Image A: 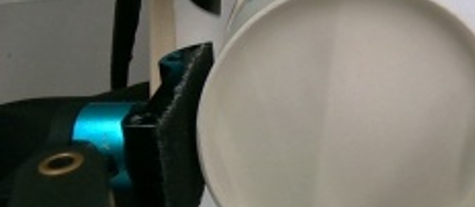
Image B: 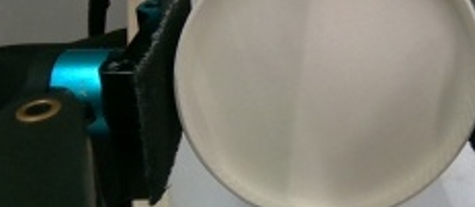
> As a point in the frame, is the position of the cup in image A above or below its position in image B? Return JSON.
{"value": "below"}
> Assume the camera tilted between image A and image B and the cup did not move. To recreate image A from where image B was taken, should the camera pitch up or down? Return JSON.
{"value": "up"}
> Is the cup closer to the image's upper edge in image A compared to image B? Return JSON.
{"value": "no"}
